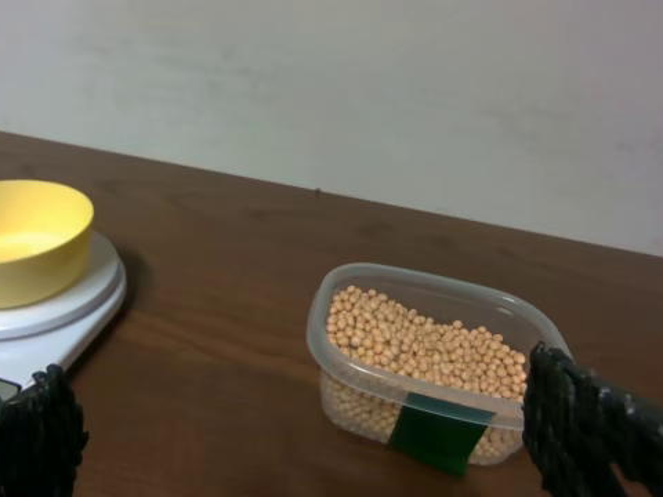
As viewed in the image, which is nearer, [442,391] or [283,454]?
[442,391]

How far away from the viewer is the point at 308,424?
0.961 ft

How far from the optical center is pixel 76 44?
0.554 metres

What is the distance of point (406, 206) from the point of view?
0.610 meters

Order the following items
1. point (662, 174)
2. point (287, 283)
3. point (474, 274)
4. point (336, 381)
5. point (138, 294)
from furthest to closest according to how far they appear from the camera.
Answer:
1. point (662, 174)
2. point (474, 274)
3. point (287, 283)
4. point (138, 294)
5. point (336, 381)

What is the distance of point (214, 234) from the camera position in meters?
0.479

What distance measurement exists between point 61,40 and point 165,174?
21.9 centimetres

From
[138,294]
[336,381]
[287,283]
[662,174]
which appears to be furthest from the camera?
[662,174]

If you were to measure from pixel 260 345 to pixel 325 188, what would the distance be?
1.021 feet

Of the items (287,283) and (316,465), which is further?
(287,283)

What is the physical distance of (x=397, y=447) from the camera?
11.24 inches

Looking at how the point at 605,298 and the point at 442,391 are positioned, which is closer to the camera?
the point at 442,391

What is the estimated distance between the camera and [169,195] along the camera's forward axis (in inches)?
21.34

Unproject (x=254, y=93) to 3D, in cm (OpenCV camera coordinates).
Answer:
(-9.8, -19.7, 56.0)

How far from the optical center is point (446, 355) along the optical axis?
30.4 centimetres

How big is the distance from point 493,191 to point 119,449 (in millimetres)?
506

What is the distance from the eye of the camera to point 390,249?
1.692ft

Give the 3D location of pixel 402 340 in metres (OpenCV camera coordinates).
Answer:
(0.045, 0.059, 0.294)

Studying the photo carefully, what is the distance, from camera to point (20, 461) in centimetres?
7.0

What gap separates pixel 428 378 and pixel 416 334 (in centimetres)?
3.8

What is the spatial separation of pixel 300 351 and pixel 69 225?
20.2cm

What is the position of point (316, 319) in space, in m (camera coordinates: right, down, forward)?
(-0.009, 0.043, 0.274)

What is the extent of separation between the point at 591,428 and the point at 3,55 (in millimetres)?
757
